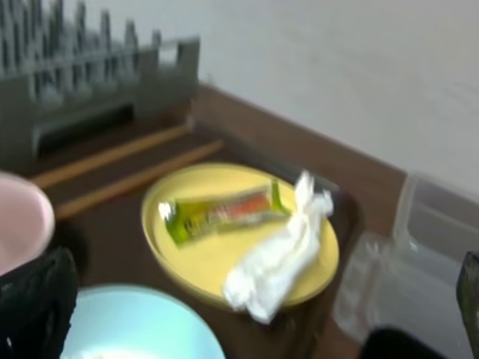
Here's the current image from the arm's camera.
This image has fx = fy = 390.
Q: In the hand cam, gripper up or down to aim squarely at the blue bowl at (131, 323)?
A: down
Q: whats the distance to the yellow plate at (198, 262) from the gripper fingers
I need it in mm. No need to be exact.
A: 253 mm
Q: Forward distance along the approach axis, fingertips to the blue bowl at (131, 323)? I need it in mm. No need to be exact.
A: 102 mm
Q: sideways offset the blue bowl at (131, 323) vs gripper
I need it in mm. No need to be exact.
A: left by 83 mm
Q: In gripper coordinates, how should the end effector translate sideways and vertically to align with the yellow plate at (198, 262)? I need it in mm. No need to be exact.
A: left by 56 mm, down by 161 mm
